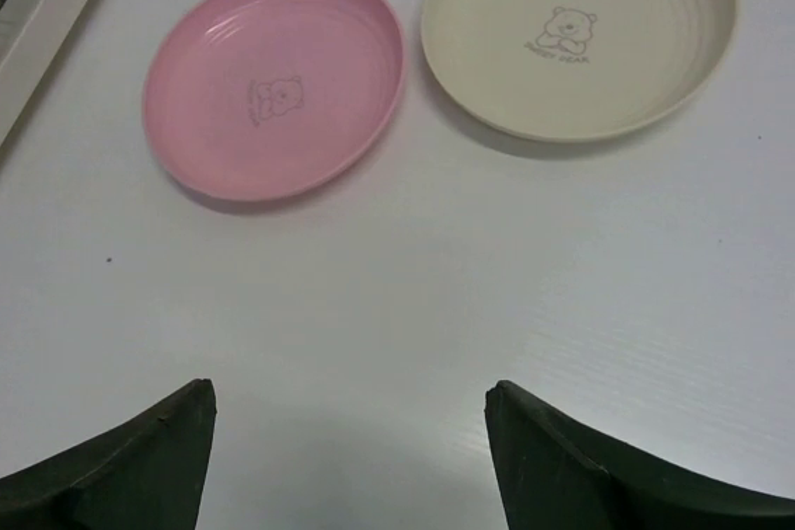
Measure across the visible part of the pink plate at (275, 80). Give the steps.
True size ≈ 19.9 cm
Opposite edges: (151, 146), (397, 23)
Size in pixels = sqrt((397 - 151)^2 + (146 - 23)^2) = 275 px
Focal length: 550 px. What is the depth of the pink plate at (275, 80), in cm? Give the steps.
Distance = focal length * true size / size in pixels = 550 * 19.9 / 275 = 39.8 cm
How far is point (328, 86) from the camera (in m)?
0.405
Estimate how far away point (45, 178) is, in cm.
43.7
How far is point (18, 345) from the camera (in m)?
0.395
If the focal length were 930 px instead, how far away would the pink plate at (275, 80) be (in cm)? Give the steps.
Distance = focal length * true size / size in pixels = 930 * 19.9 / 275 = 67.3 cm
